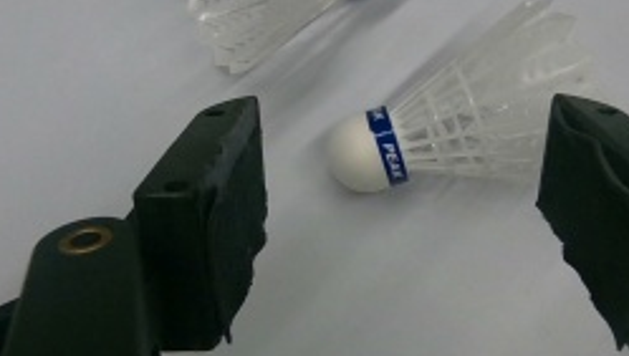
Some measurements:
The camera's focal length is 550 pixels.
the surface at (79, 253) camera depth (m) = 0.074
the surface at (400, 117) camera depth (m) = 0.169
the surface at (152, 306) camera depth (m) = 0.074
the surface at (352, 243) camera depth (m) = 0.183
